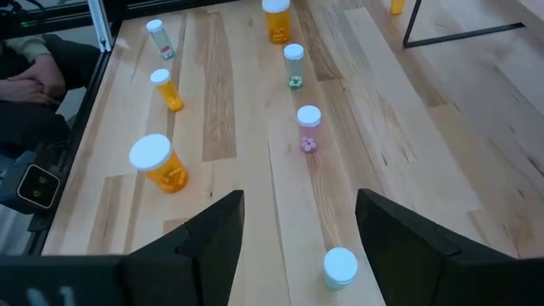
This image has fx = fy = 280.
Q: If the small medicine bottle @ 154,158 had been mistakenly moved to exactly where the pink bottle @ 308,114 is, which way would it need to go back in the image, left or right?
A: left
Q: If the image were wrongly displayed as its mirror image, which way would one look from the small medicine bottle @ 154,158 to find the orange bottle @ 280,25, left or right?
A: left
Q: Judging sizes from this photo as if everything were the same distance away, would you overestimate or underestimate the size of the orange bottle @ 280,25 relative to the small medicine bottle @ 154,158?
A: underestimate
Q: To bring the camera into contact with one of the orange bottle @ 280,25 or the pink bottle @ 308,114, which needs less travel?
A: the pink bottle
